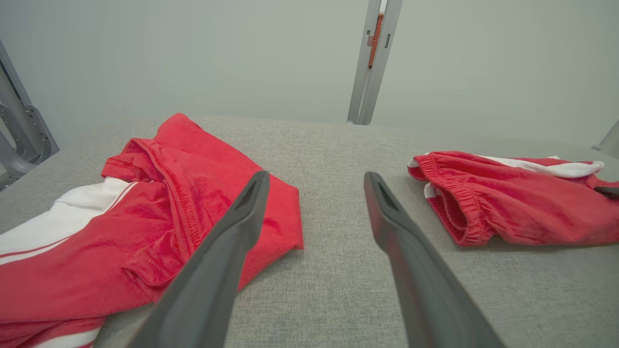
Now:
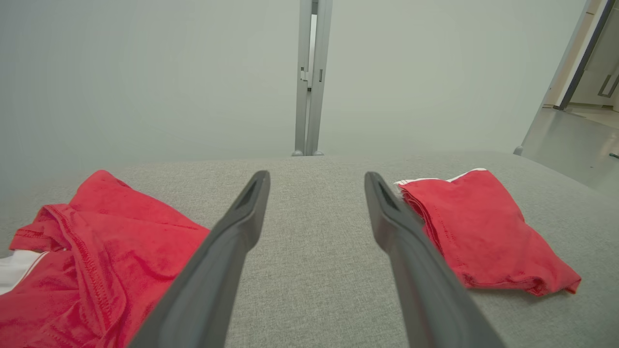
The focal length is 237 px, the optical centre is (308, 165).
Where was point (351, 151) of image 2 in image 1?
[407, 128]
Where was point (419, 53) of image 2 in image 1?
[504, 24]
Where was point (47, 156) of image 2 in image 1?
[115, 103]
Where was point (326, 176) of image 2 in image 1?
[394, 146]
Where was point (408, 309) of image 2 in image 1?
on the gripper
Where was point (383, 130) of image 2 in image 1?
[446, 109]
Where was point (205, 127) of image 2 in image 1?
[261, 88]
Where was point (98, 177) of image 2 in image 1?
[178, 118]
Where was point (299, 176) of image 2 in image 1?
[366, 143]
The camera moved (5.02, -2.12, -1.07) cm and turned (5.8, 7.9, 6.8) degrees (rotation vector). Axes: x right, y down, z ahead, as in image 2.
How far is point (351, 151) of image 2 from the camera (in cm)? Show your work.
In image 1: (407, 128)
Lens distortion: small
With the camera's turn undone = (407, 128) rotated by (-5.8, -7.9, -6.8) degrees = (366, 144)
Disparity in x = 366 - 351 = 15 px
Pixels from centre = 366 - 308 = 58 px
Depth = (focal length * move right - pixels from centre * move ahead) / disparity = (237 * 5.02 - 58 * (-1.07)) / 15 = (1189.74 - (-62.06)) / 15 = 1251.8 / 15 = 83.5 cm
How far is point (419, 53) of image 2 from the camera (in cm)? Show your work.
In image 1: (504, 24)
Lens distortion: too large to triangulate
Depth: about 72.3 cm
